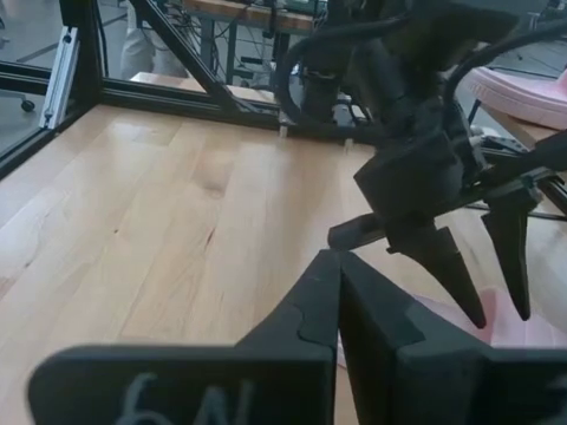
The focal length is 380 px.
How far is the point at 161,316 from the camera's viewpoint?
0.306 metres

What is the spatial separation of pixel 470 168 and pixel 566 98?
24.2cm

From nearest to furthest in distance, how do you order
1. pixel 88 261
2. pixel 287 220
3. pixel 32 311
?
pixel 32 311
pixel 88 261
pixel 287 220

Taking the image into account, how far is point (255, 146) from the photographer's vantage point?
57.9 cm

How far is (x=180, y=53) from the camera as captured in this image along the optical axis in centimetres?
58.8

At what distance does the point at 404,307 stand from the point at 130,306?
11.21 inches

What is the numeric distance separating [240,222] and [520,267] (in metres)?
0.272

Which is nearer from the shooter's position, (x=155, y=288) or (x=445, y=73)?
(x=445, y=73)

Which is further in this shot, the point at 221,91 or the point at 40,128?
the point at 221,91

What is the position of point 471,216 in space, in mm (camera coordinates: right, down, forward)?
(252, 6, 503)

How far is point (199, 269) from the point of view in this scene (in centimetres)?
35.4

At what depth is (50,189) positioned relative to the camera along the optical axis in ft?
1.382

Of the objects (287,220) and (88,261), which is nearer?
(88,261)

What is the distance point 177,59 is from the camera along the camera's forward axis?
603 mm

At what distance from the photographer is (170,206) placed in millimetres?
427

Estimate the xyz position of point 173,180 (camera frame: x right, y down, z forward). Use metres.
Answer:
(-0.133, -0.039, 0.471)

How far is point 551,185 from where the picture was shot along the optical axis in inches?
23.19

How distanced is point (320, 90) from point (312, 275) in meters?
0.545

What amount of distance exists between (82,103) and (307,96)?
13.58 inches

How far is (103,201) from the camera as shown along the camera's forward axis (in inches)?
16.48

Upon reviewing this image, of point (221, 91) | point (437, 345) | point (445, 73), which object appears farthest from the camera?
point (221, 91)

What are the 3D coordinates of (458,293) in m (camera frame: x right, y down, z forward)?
(0.119, 0.055, 0.254)

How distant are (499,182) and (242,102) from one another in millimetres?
491
